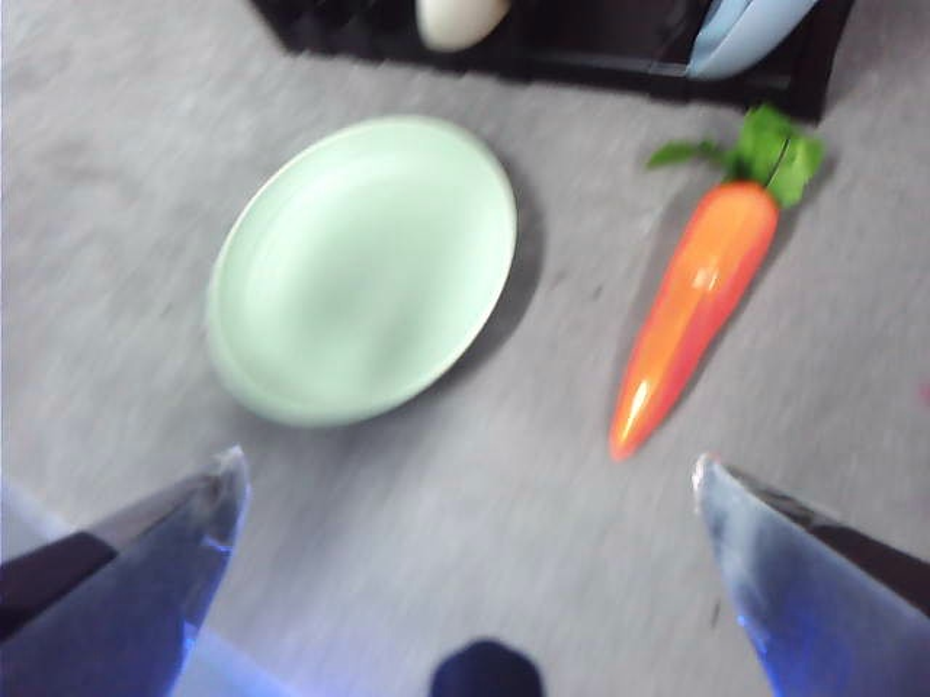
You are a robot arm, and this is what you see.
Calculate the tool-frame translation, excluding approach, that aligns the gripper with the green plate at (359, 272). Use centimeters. 7.4 cm to the left, 3.4 cm down.
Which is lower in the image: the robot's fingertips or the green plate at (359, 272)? The robot's fingertips.
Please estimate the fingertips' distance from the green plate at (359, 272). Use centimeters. 30.3 cm.
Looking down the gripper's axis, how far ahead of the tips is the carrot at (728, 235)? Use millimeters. 193 mm.
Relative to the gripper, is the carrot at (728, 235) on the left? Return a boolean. False
